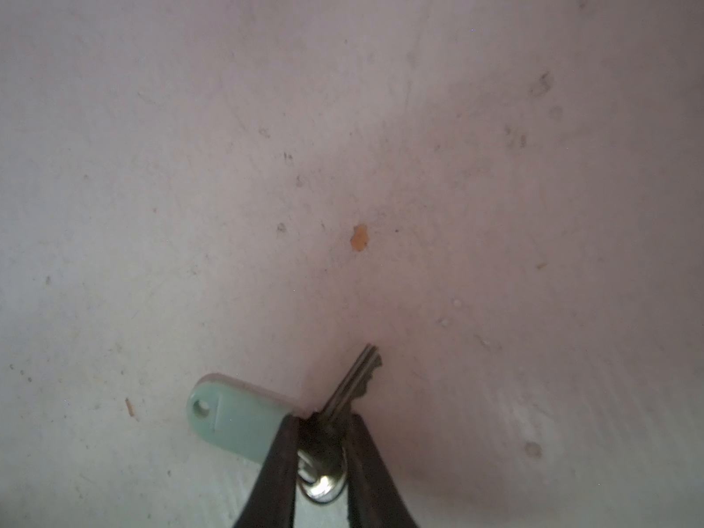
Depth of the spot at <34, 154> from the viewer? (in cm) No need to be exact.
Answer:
I'd say 11 cm.
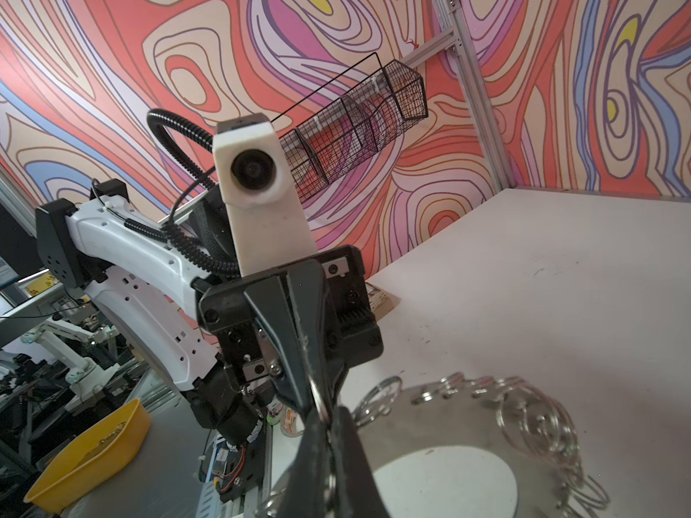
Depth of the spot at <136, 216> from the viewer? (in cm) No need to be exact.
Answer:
I'd say 32 cm.
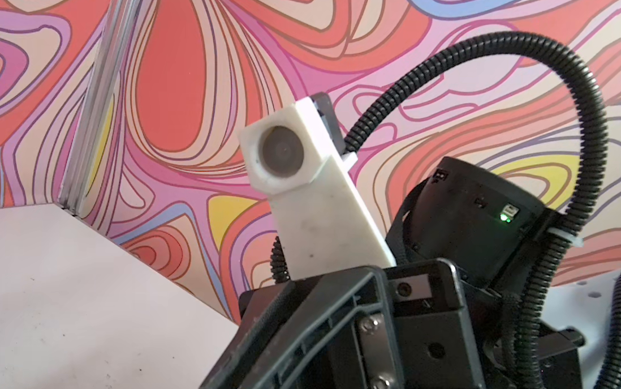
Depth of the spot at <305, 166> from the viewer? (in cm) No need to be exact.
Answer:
I'd say 17 cm.
